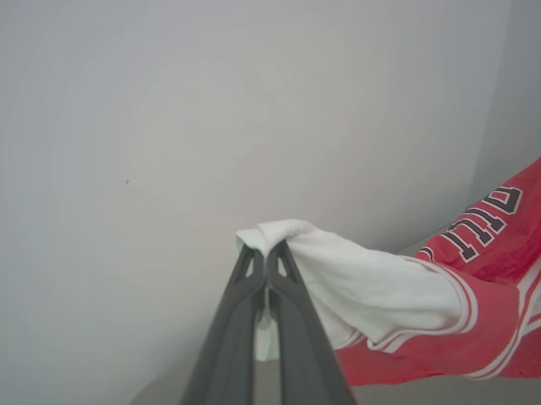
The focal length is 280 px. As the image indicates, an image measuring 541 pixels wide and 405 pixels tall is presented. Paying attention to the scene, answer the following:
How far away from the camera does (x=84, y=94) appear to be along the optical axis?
0.990ft

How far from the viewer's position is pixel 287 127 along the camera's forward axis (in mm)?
423

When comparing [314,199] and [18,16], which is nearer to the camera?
[18,16]

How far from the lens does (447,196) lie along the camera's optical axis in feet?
2.420

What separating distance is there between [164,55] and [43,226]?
0.928ft

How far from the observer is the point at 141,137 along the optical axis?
1.148 ft

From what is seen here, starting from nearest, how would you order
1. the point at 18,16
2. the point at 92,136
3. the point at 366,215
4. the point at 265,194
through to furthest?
the point at 18,16 → the point at 92,136 → the point at 265,194 → the point at 366,215

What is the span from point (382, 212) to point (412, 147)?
0.557 ft

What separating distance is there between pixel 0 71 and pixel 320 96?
1.260 feet

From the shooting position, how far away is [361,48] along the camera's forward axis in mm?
395

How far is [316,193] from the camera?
1.759 feet

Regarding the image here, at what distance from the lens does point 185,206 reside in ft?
1.441

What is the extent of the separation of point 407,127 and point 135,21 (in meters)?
0.475

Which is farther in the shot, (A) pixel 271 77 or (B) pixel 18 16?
(A) pixel 271 77

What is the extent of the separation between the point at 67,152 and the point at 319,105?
1.137ft

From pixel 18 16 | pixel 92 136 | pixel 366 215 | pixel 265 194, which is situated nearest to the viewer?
pixel 18 16

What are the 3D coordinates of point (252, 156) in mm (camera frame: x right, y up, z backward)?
(-28, 72, -430)

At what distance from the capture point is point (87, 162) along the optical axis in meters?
0.344

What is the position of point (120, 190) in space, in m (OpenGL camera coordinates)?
(-0.209, 0.017, -0.382)

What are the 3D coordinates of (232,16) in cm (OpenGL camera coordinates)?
(-4.5, 22.0, -31.5)

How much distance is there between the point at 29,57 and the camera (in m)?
0.266

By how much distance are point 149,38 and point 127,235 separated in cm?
28.3
